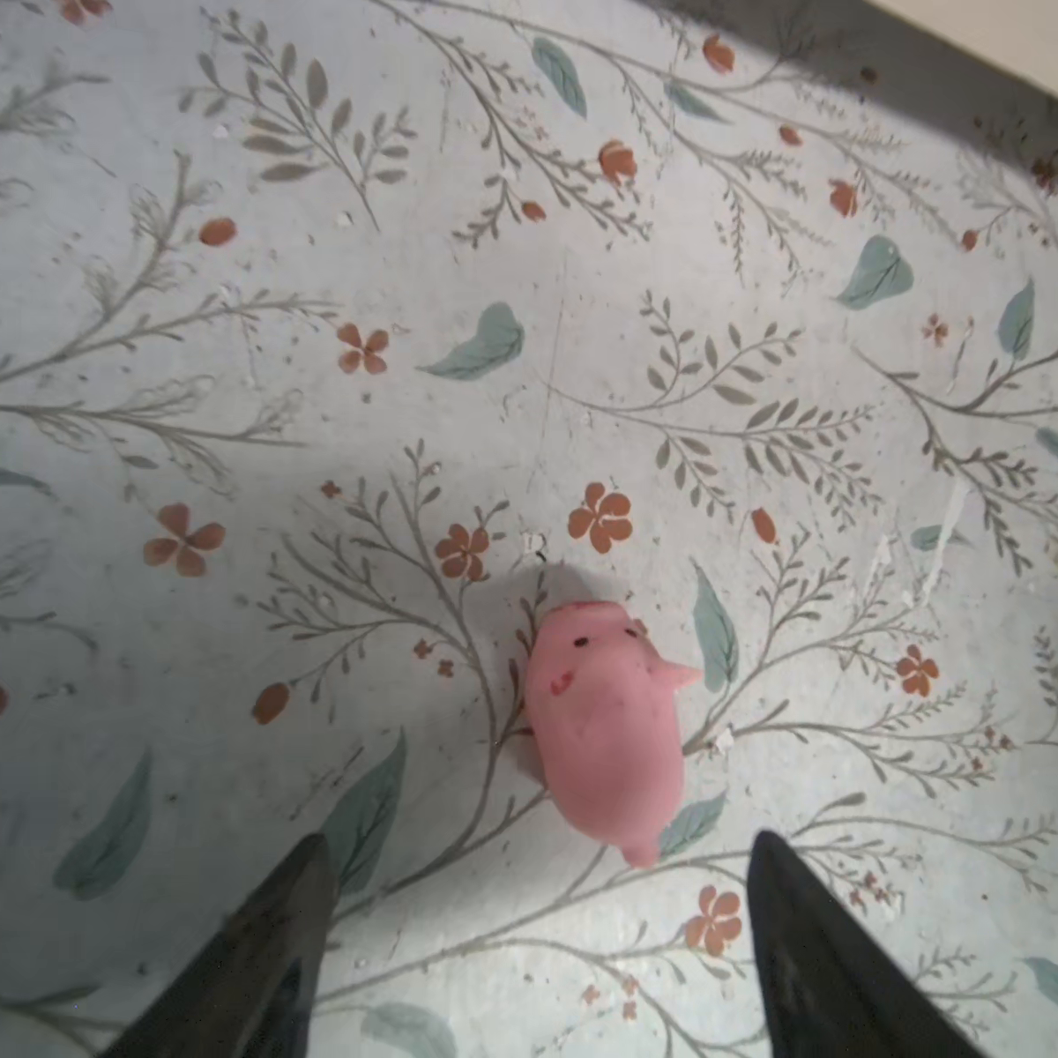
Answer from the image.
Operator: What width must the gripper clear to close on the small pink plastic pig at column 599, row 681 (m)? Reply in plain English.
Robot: My estimate is 0.031 m.
